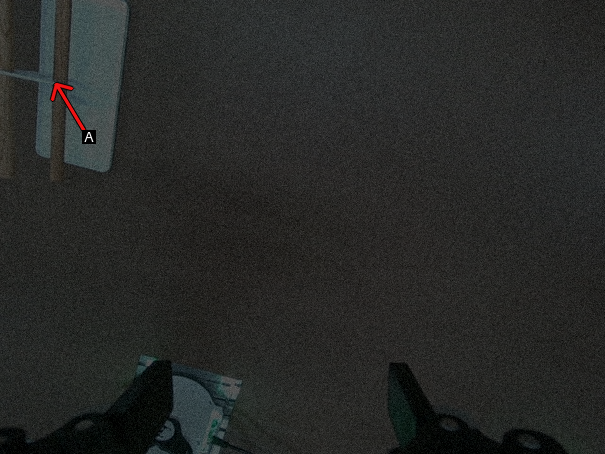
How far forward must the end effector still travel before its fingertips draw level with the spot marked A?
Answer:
~268 mm.
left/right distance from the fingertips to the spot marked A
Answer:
Left: 273 mm.
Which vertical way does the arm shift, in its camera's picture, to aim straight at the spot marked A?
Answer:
Up.
